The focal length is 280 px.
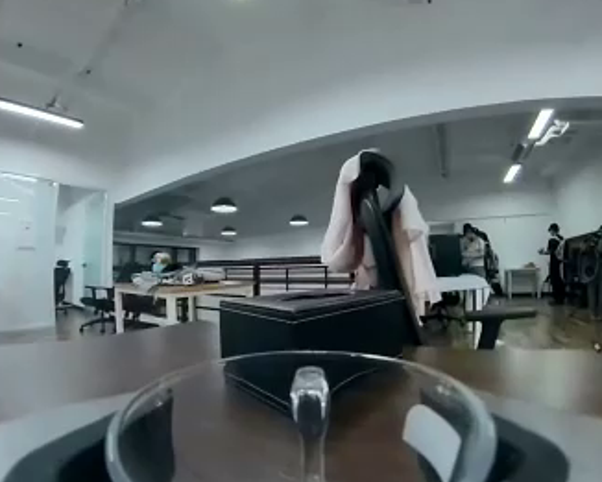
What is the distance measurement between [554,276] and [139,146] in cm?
737.8

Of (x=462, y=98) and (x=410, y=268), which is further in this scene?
(x=462, y=98)

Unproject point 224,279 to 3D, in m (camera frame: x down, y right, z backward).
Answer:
(0.384, -0.763, -2.694)

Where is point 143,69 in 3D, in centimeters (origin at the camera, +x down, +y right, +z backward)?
(-237.1, -213.3, -318.3)

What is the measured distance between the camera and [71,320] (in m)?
3.764

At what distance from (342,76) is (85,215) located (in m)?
4.794

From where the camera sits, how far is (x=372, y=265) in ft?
2.393

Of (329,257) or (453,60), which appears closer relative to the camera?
(329,257)

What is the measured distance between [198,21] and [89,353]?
3.556 m

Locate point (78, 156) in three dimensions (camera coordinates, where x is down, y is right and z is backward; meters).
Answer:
(-1.459, -3.693, -3.829)

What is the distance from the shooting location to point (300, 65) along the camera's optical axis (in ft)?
9.069

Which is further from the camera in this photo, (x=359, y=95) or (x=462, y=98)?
(x=359, y=95)

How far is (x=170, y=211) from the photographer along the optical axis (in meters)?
5.028

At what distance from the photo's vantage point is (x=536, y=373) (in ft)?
0.803

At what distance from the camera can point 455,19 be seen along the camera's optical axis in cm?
204.0

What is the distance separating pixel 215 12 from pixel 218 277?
2.847 meters

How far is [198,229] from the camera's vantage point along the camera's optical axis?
5096 mm

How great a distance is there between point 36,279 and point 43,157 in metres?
1.902

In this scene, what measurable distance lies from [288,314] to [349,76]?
9.455 feet

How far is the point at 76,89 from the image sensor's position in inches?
130.16

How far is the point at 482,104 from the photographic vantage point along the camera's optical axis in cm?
194.9

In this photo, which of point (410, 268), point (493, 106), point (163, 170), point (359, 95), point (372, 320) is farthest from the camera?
point (163, 170)

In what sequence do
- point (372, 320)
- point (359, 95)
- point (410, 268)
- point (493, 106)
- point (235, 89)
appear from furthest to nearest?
point (235, 89), point (359, 95), point (493, 106), point (410, 268), point (372, 320)
